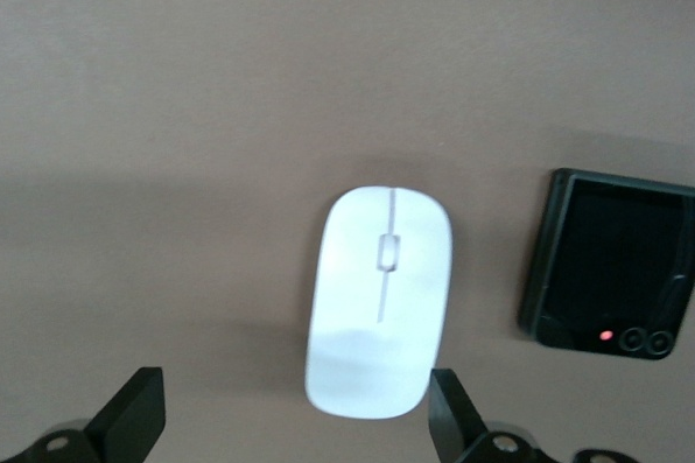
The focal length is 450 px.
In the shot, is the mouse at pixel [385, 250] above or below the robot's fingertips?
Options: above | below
above
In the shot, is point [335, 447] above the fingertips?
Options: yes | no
no
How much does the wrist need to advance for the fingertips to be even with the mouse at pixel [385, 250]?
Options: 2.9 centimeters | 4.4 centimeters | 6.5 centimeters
2.9 centimeters
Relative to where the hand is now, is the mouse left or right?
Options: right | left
right
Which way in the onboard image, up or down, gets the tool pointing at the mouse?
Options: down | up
up
